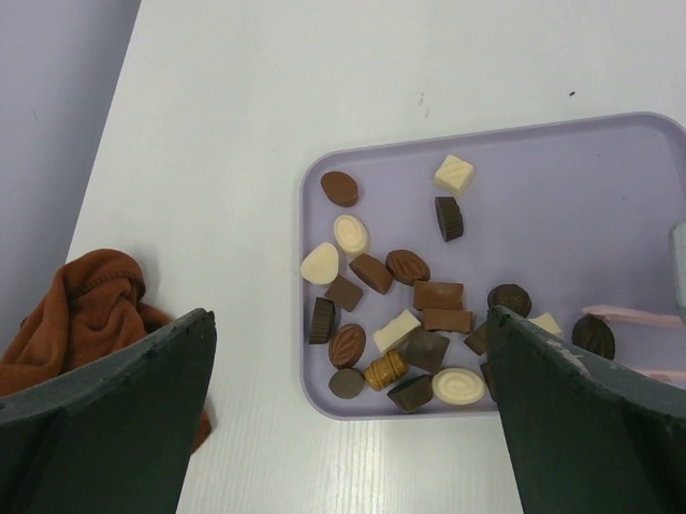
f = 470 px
Please report the distance between the lens and point column 388, row 72. Report lengths in centimeters. A rough figure will do. Number only. 43
From this vantage point, how far off is point column 266, row 177 (centimeters)? A rough figure will do. Number only. 42
Out of point column 37, row 228 and point column 485, row 492, which is closer in? point column 485, row 492
How far from the camera would you say point column 71, row 347 is (centimeters)? A rough figure will do. Number only. 34
Where along the depth axis is point column 257, row 293, counting from the camera (centimeters)? A rough figure will do. Number only. 39
